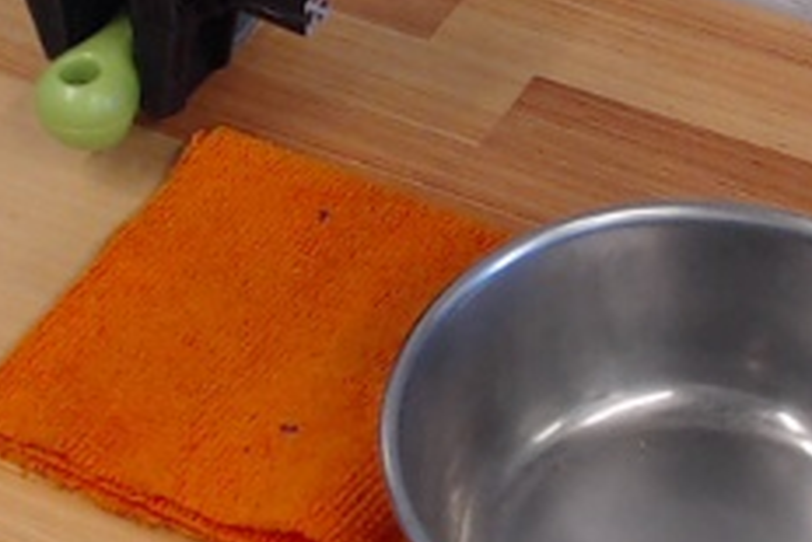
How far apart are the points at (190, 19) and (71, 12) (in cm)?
4.1
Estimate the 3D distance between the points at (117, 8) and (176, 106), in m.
0.037
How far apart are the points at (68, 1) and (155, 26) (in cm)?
3.0
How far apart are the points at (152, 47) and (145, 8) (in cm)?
1.2
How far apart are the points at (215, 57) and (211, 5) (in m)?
0.033
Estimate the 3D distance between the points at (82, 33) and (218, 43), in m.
0.033
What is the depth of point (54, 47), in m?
0.510
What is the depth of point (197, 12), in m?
0.480
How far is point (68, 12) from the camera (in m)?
0.503
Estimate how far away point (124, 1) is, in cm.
52.5
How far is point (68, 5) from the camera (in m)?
0.502
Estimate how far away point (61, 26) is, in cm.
50.3
